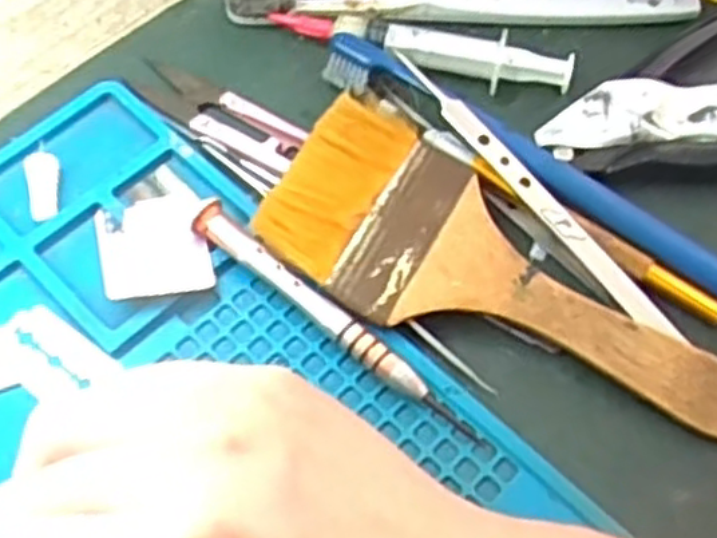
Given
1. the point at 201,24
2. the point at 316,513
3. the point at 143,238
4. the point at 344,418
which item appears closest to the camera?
the point at 316,513

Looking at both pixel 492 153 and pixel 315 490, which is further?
pixel 492 153

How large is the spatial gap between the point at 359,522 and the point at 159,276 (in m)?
0.128

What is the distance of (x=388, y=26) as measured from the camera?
34.1cm

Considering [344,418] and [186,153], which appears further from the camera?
[186,153]

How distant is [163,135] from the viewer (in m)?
0.319

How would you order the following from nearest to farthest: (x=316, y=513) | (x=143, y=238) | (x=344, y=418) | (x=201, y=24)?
(x=316, y=513) → (x=344, y=418) → (x=143, y=238) → (x=201, y=24)

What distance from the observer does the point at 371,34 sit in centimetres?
34.0

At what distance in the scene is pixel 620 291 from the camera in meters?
0.296

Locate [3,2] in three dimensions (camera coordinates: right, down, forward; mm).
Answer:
(-143, -107, 361)

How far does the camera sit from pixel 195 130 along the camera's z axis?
321 mm

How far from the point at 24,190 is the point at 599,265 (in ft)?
0.636

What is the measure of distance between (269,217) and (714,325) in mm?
147

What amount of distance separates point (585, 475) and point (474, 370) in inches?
1.77

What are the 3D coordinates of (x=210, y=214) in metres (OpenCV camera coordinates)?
(-0.048, -0.017, 0.292)

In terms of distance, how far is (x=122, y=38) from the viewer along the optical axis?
0.349m

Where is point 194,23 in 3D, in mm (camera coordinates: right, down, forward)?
(-64, -96, 353)

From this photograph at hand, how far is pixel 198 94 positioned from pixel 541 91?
0.128 meters

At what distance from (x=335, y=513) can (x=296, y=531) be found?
0.040 ft

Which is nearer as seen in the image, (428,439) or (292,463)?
(292,463)

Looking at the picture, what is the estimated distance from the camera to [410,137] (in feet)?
1.004

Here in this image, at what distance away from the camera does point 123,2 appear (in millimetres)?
362

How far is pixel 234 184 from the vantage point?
0.312 meters
